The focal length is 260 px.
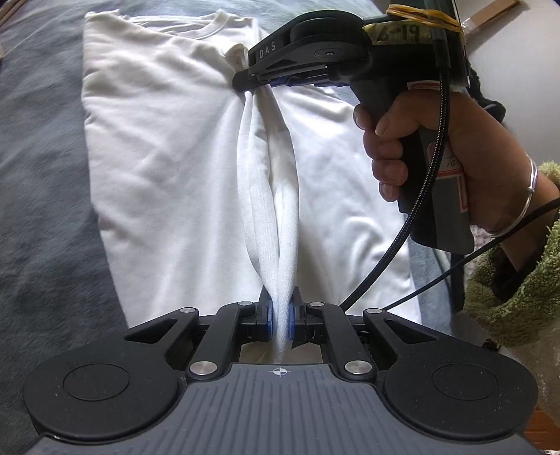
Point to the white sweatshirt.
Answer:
(157, 139)

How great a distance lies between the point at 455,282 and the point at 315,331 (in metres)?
0.387

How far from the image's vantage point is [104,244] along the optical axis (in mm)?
170

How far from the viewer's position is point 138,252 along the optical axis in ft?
0.594

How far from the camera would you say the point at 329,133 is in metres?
0.318

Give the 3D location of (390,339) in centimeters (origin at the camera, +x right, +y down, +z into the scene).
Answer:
(3.4, 3.4, 7.3)

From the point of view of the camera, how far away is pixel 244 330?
98 millimetres

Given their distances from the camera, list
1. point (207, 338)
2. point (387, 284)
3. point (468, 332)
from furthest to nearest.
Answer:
point (468, 332), point (387, 284), point (207, 338)

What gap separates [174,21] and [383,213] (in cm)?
39.4

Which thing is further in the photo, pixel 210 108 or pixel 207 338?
pixel 210 108

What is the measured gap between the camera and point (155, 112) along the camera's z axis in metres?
0.207

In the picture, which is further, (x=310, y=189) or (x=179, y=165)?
(x=310, y=189)

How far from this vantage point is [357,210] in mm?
305

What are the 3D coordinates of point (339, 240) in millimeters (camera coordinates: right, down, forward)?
(61, 9, 278)

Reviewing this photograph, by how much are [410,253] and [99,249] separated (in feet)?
1.216

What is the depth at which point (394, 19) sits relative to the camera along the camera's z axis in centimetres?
8.9

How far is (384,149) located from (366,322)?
107mm

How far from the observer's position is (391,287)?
302 mm
